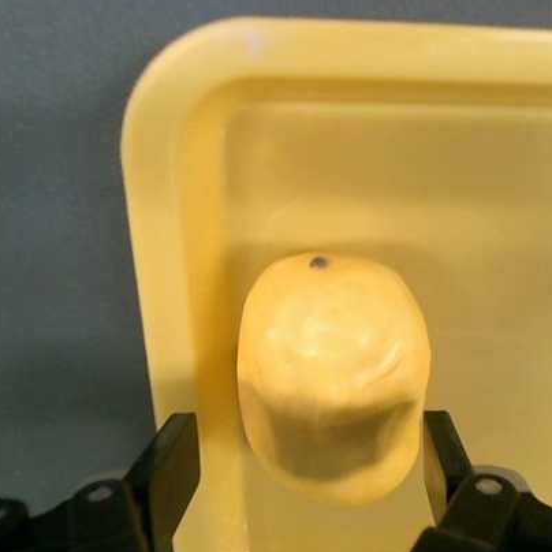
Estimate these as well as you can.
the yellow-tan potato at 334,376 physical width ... 0.058 m
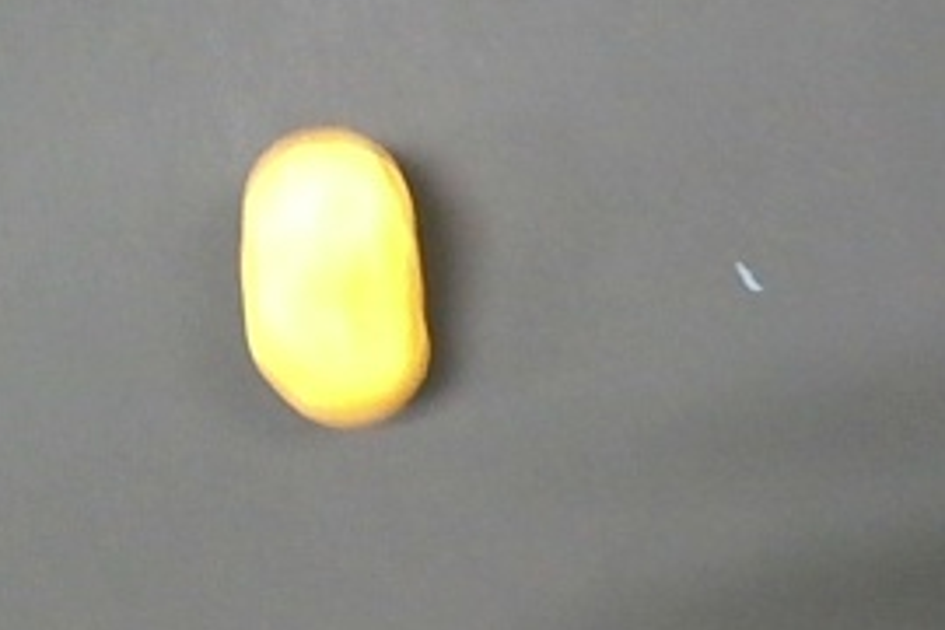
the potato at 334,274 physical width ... 0.058 m
